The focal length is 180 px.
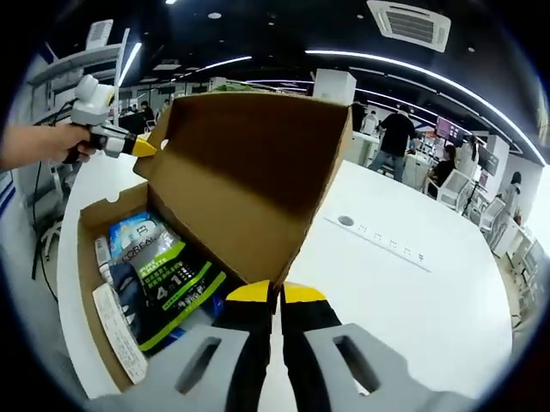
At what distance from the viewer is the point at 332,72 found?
168.05 inches

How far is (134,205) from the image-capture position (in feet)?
0.855

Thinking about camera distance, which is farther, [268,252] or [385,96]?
[385,96]

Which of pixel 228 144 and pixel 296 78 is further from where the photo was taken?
pixel 296 78

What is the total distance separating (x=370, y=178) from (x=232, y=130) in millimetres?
716

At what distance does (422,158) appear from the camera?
225.4cm

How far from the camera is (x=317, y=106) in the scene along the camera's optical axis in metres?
0.127

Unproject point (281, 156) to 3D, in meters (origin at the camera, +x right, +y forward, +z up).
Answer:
(0.006, 0.163, 0.043)

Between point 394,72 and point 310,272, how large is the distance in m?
5.327

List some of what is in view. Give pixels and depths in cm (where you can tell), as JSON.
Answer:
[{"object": "brown cardboard shoe box", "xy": [86, 257]}, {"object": "white table", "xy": [404, 292], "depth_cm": 22.8}, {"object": "tabletop", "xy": [345, 221], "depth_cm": 40.7}]

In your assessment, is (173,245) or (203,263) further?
(173,245)

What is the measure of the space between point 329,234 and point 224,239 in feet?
0.818

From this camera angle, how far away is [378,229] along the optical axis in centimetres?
38.8

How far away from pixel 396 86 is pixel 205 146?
6262 millimetres

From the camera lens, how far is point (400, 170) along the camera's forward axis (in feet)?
7.231

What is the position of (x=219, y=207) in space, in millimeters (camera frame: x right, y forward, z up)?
(-59, 184, -5)

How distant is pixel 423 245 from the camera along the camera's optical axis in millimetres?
340

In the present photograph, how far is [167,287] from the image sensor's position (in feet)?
0.483
